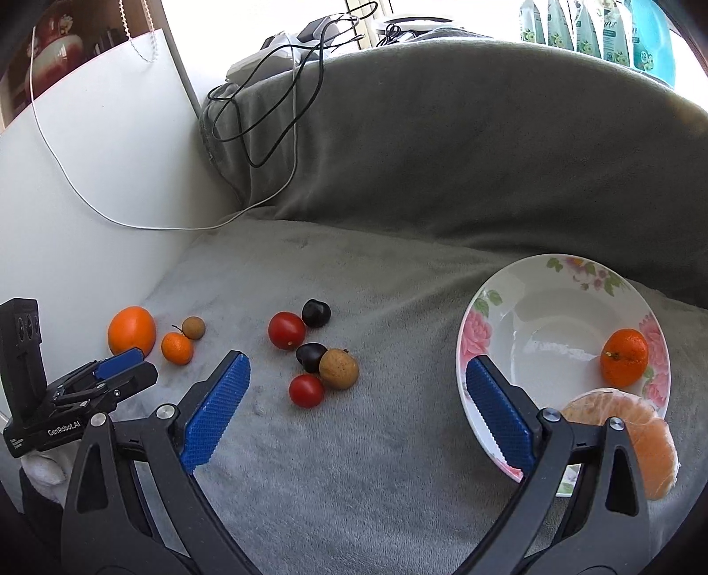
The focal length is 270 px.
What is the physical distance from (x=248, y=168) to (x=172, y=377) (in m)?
0.316

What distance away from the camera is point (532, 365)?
0.514 ft

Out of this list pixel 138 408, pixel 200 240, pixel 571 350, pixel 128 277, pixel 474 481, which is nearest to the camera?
pixel 474 481

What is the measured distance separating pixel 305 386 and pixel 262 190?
1.082 feet

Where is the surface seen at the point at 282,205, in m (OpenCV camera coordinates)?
(-0.113, -0.113, 0.397)

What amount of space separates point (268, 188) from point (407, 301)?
0.293m

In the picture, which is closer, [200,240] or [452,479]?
[452,479]

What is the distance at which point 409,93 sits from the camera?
196mm

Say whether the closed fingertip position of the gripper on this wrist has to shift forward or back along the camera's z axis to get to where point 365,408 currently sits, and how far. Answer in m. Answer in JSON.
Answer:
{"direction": "forward", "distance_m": 0.045}

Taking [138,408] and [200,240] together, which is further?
[200,240]

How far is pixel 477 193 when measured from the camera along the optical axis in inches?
9.34

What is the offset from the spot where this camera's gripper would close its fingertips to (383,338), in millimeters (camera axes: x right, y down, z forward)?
(20, 9, 79)

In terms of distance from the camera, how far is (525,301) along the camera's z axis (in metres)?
0.178

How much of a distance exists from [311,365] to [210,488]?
0.136m

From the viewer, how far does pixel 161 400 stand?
20.6cm

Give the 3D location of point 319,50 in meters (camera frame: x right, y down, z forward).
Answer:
(-0.039, -0.243, 0.212)

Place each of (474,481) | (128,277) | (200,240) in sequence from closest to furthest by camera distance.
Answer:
(474,481) → (128,277) → (200,240)

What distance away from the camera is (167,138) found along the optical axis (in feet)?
1.025

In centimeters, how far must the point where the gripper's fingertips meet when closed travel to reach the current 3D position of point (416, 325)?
9.3

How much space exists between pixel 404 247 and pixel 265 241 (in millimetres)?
182

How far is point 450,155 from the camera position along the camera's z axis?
223 mm

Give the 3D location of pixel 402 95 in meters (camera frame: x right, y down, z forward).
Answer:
(0.041, -0.163, 0.200)

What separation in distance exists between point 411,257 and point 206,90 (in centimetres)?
43.2

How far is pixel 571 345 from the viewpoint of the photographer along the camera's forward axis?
15.4 cm

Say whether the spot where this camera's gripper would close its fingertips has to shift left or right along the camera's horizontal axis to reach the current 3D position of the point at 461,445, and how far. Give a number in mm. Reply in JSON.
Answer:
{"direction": "right", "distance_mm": 65}

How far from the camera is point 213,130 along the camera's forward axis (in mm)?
328

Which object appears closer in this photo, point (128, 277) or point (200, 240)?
point (128, 277)
